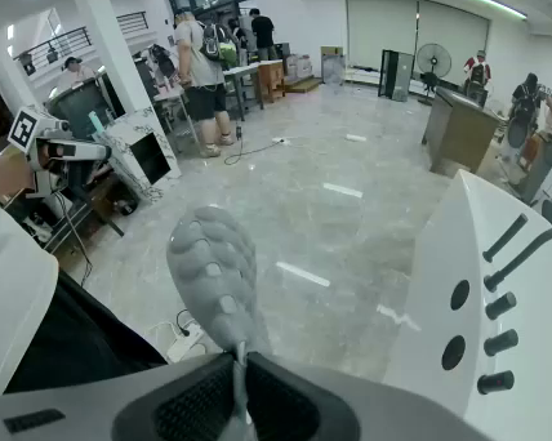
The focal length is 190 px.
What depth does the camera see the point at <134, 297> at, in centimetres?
Maybe 102.6 cm.
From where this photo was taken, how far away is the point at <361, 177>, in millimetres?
1760 mm or so.
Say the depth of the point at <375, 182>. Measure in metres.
About 1.701 m.
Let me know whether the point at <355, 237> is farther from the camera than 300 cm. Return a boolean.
false
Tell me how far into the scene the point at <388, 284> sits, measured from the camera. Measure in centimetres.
It's roughly 103.7 cm from the lens.
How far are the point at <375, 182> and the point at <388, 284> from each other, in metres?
My estimate is 0.981 m.
